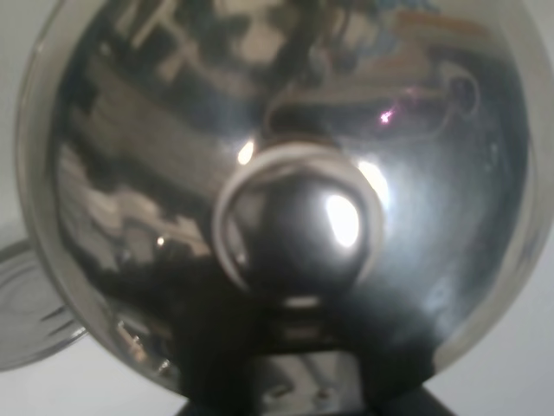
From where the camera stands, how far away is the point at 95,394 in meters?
0.39

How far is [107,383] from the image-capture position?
38.6 centimetres

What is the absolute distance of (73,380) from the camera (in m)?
0.35

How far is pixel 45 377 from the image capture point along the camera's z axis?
325 mm

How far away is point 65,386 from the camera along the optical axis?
350 mm

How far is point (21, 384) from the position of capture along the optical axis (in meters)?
0.31

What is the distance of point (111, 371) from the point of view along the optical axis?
0.38 meters

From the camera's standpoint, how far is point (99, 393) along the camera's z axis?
1.276ft
